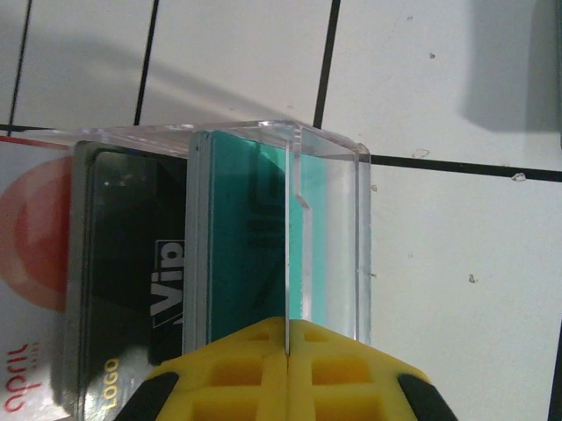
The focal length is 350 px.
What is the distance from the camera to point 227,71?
6.68 inches

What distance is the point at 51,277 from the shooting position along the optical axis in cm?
11.0

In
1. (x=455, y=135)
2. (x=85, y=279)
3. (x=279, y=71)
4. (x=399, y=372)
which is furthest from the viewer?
(x=279, y=71)

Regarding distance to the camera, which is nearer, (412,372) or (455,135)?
(412,372)

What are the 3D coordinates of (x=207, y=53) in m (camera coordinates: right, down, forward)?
(-0.036, -0.080, 0.174)

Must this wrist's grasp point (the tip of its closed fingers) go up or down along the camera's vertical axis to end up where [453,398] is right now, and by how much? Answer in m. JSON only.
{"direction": "down", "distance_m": 0.036}

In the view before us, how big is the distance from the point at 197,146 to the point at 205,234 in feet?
0.091

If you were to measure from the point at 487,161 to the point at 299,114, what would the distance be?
7.8 centimetres

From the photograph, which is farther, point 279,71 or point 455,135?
point 279,71

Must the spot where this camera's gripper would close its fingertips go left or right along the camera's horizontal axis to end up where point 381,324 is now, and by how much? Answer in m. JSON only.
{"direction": "right", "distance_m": 0.040}

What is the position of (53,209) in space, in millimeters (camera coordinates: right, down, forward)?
(-73, -1, 111)

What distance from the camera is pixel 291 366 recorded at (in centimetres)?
6.8

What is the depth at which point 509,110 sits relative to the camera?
129 mm

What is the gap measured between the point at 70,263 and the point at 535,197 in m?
0.161

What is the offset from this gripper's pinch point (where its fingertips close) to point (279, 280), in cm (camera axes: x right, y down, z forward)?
(-0.1, -1.1, 2.7)

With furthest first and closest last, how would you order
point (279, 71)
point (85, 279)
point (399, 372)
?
1. point (279, 71)
2. point (85, 279)
3. point (399, 372)

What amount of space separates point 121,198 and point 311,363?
0.263 ft

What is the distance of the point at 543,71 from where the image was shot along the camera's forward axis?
0.126 metres

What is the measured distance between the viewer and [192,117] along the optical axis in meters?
0.175

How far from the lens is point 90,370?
10.6 cm

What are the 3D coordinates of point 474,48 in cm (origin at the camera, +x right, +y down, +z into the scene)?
(7.6, -6.4, 13.4)

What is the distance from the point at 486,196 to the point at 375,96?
59 millimetres

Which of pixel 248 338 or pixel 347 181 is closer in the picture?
pixel 248 338

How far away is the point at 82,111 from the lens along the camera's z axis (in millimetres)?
200

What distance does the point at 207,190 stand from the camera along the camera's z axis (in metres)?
0.105

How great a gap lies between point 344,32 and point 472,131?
69mm

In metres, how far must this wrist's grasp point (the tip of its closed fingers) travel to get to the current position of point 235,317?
0.022
